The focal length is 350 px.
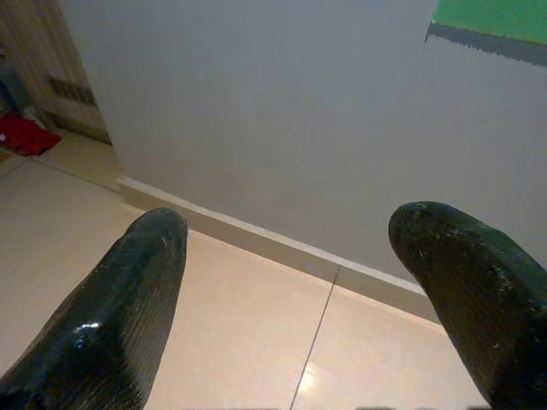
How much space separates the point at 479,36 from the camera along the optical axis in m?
0.39

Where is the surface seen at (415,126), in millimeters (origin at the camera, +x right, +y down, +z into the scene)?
(211, -116, 504)

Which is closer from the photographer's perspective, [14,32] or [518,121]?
[518,121]

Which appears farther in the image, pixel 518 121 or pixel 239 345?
pixel 239 345

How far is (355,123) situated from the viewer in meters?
0.54

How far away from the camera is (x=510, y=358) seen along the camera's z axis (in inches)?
2.43

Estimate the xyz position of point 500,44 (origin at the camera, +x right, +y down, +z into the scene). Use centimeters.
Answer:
(26.0, -18.5, 38.8)

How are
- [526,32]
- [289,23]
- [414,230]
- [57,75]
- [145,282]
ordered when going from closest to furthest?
[145,282]
[414,230]
[526,32]
[289,23]
[57,75]

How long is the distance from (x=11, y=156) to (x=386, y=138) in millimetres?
1164

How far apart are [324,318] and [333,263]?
131 millimetres

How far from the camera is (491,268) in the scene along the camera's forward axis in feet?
0.21

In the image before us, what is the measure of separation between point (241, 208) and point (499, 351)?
2.587ft

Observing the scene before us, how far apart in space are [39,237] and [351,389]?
33.66 inches

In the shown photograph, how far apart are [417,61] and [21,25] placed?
1.00 m

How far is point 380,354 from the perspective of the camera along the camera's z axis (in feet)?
2.50

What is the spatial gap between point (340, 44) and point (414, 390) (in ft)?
2.27

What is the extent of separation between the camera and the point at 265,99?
586 mm

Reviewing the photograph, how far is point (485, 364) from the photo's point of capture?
6.9 cm

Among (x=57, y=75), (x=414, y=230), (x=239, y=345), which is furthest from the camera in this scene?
(x=57, y=75)

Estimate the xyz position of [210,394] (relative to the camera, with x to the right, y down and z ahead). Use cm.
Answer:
(-13.0, 39.3, 71.0)

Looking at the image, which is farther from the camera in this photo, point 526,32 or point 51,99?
point 51,99

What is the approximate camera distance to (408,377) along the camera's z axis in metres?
0.73

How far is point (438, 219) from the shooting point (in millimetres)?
83
